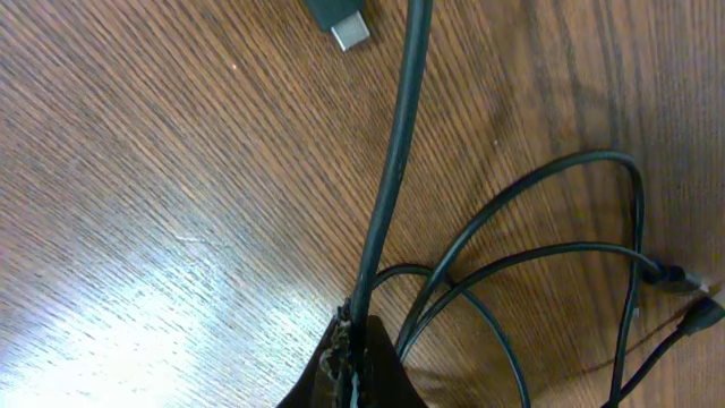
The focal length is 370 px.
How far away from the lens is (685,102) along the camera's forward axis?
12.7 centimetres

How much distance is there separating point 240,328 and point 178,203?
5.6 cm

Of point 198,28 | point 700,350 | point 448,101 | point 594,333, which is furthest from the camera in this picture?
point 700,350

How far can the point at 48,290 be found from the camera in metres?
0.116

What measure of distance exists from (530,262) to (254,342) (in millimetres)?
116

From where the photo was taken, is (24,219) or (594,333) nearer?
(24,219)

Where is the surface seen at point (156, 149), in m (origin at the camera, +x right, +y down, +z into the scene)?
(-0.057, -0.015, 0.101)

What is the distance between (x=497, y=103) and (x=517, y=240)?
0.057 metres

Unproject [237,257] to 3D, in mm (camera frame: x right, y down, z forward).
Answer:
(-42, 18, 123)

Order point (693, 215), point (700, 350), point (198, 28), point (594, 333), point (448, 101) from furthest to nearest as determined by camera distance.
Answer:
point (700, 350)
point (594, 333)
point (693, 215)
point (448, 101)
point (198, 28)

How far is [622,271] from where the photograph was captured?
165mm

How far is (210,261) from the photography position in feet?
0.400

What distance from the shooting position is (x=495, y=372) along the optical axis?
0.185 metres

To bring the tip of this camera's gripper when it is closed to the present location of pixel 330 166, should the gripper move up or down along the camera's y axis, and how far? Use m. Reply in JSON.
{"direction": "up", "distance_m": 0.046}

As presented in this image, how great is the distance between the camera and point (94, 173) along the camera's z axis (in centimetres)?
10.1

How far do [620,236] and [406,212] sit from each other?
0.098 meters

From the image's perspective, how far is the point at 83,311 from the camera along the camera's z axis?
0.399 ft

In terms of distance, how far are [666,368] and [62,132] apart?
0.310 metres

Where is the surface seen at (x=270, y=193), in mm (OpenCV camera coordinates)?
(-29, -4, 114)

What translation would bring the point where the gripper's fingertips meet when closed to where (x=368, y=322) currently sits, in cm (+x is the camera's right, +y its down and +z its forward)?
(0.2, -0.6, -0.8)

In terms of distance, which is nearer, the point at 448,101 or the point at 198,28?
the point at 198,28

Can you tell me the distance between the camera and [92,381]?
5.41 inches

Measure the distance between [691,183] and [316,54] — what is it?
156 millimetres

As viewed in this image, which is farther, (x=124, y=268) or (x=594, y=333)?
(x=594, y=333)

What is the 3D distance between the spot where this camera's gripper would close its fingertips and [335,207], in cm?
4.2

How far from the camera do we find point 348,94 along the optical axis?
10.4cm

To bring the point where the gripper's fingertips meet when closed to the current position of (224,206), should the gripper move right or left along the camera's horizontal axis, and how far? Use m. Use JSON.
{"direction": "left", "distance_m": 0.042}
